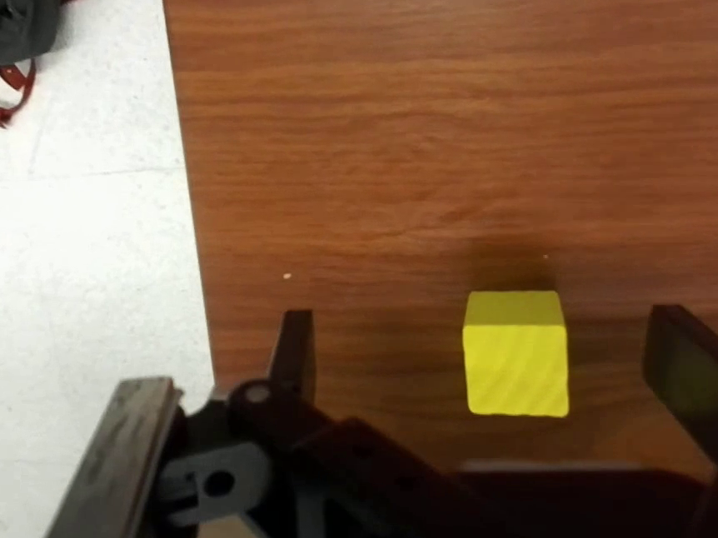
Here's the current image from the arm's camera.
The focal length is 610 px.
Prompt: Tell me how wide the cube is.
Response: around 0.03 metres

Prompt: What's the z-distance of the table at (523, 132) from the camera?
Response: around 0.20 metres

